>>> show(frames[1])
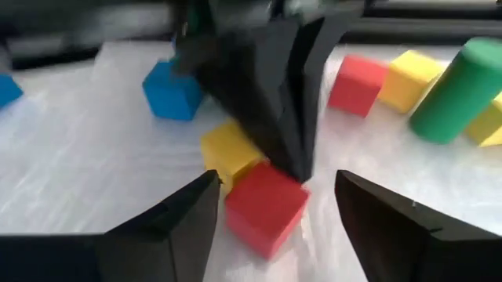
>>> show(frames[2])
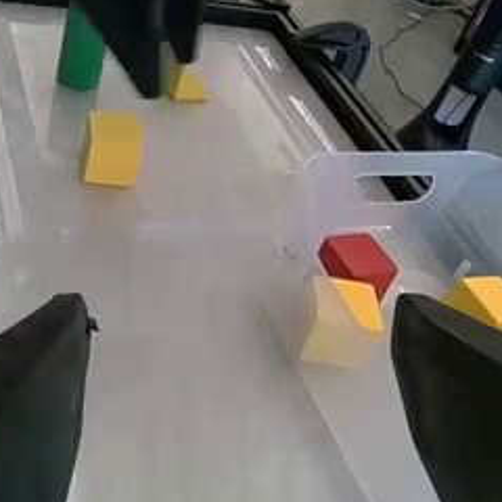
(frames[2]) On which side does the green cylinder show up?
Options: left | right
left
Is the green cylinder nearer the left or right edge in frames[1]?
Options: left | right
right
